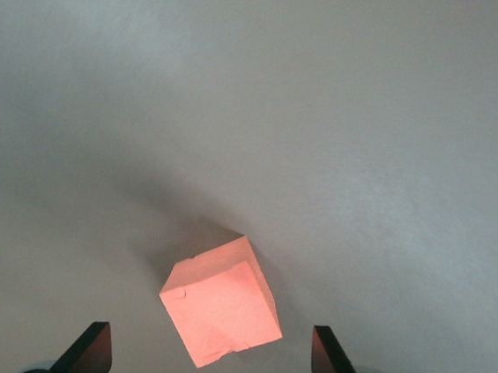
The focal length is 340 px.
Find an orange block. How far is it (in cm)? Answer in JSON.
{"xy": [220, 300], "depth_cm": 21.4}
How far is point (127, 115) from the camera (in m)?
0.253
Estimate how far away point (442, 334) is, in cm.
27.3
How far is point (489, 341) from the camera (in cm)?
27.3
